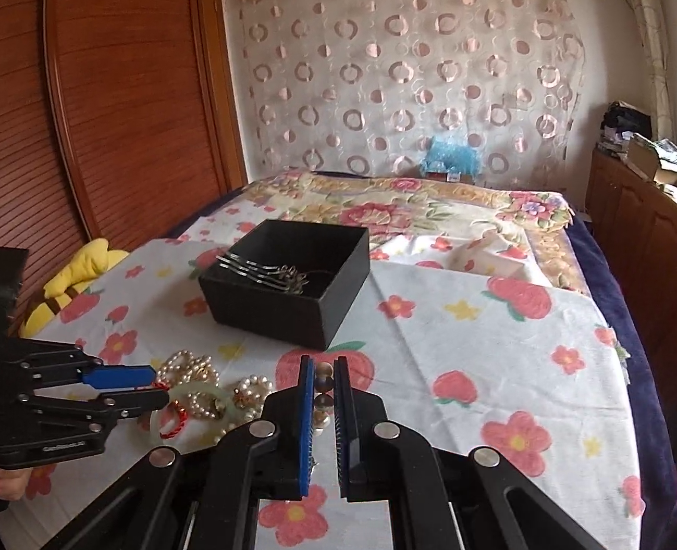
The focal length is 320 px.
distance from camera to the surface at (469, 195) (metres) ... 1.22
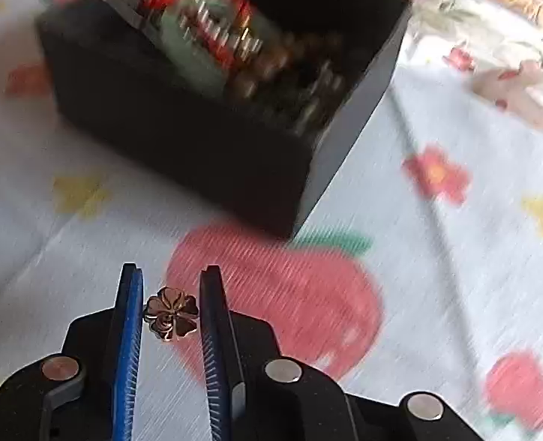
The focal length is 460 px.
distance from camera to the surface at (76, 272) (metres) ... 0.16
